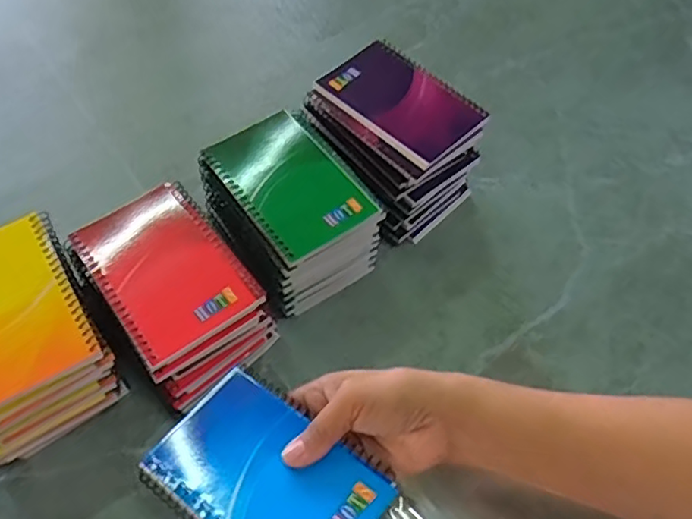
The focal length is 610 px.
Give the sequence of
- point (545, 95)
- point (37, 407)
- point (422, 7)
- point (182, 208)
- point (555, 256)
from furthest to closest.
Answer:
point (422, 7) > point (545, 95) > point (555, 256) > point (182, 208) > point (37, 407)

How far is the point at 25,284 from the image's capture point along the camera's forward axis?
0.415 m

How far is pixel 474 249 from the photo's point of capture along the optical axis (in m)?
0.535

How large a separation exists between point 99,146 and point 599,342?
49.5 centimetres

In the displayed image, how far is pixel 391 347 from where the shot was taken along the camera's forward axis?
48.2cm

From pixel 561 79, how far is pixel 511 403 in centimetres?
43.2

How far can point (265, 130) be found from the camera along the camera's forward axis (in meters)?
0.495

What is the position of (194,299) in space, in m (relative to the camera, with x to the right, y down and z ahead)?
(-0.105, 0.028, 0.419)

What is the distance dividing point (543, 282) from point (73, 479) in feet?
1.294

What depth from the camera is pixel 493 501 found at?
430mm

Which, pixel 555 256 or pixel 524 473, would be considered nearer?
pixel 524 473

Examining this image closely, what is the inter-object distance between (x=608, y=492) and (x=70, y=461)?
13.80 inches

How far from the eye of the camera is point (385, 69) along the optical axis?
0.531m

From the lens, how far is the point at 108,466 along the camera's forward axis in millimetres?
424

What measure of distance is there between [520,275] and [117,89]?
455 mm

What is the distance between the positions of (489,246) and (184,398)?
287 mm

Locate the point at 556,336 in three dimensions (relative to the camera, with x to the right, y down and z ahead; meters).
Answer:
(0.170, 0.062, 0.489)

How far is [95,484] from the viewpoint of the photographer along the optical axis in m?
0.417

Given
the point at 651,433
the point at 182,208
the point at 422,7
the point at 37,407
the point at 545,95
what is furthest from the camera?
the point at 422,7

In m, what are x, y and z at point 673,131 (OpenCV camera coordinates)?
(0.333, -0.130, 0.617)

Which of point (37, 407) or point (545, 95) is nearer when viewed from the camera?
point (37, 407)

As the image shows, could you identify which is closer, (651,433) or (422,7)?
(651,433)

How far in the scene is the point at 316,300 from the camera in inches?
19.37
